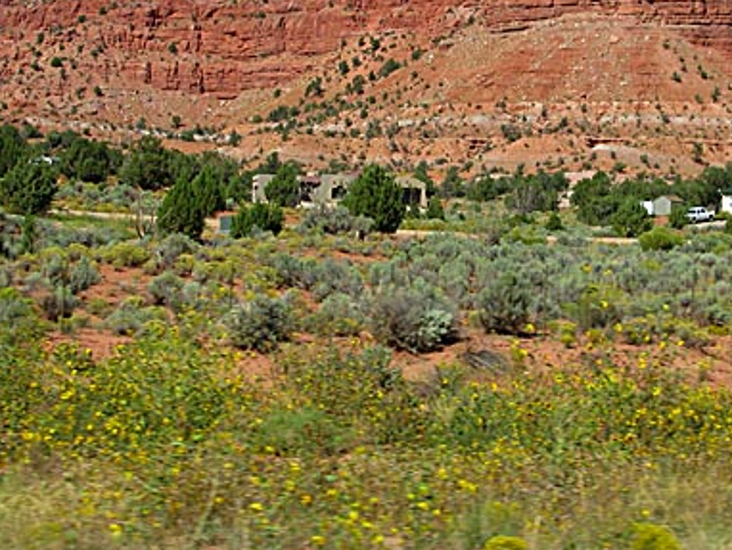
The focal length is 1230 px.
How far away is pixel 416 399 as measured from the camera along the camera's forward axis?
40.8 feet

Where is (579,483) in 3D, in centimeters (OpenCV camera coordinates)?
(147, 143, 848)

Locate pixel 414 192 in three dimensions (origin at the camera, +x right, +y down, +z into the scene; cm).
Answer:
(272, -458, 6818)

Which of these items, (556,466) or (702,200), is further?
(702,200)

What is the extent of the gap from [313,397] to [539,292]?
41.2 feet

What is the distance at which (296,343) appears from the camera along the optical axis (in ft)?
61.9

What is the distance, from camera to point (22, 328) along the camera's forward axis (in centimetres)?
1702

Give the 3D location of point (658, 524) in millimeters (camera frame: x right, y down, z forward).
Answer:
(1873, 1592, 7914)

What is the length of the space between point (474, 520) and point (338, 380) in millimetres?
4781

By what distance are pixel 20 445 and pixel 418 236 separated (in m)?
33.5

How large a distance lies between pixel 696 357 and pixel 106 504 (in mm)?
13074

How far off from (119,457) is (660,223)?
5360 centimetres

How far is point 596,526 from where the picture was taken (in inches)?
304

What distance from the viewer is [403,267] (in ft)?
97.0

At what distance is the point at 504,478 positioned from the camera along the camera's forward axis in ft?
28.8

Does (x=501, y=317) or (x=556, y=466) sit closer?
(x=556, y=466)

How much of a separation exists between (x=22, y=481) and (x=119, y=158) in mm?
72930

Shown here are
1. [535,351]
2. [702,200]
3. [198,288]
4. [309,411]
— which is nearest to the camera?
[309,411]

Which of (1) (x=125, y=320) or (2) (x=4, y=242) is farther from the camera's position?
(2) (x=4, y=242)

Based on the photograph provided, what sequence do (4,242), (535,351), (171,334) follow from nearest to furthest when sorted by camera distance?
(171,334), (535,351), (4,242)

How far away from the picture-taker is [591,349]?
667 inches

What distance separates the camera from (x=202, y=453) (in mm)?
8986

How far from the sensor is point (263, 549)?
7.23 m
